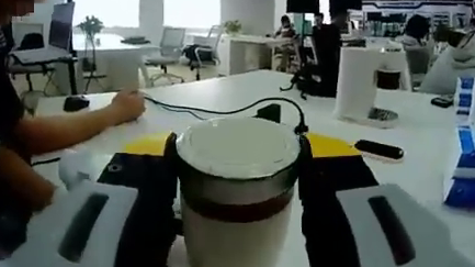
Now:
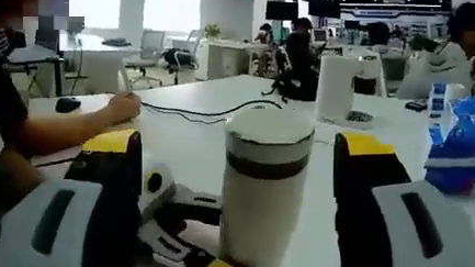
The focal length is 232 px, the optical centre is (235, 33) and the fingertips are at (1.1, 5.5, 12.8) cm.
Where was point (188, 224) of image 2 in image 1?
[176, 240]
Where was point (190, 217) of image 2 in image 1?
[179, 231]
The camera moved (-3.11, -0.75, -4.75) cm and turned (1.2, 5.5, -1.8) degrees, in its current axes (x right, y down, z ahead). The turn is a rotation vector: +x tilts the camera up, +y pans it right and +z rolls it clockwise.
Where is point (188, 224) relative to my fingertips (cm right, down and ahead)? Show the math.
Match in image 1: (176, 240)
Lens distortion: too large to triangulate
Estimated depth ~ 23.8 cm
Right of the camera ~ -6.6 cm
Down from the camera ~ 26.9 cm
Offset = (right, down, depth) - fingertips = (-6.6, 26.9, 23.8) - (1.1, 5.5, 12.8) = (-7.7, 21.4, 11.0) cm
Is that point where the fingertips would close? no
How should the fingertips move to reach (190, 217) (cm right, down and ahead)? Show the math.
Match in image 1: (179, 231)
Lens distortion: too large to triangulate
Estimated depth ~ 20.4 cm
Right of the camera ~ -5.2 cm
Down from the camera ~ 21.5 cm
Offset = (right, down, depth) - fingertips = (-5.2, 21.5, 20.4) - (1.1, 5.5, 12.8) = (-6.3, 16.0, 7.6) cm
Is that point where the fingertips would close? no
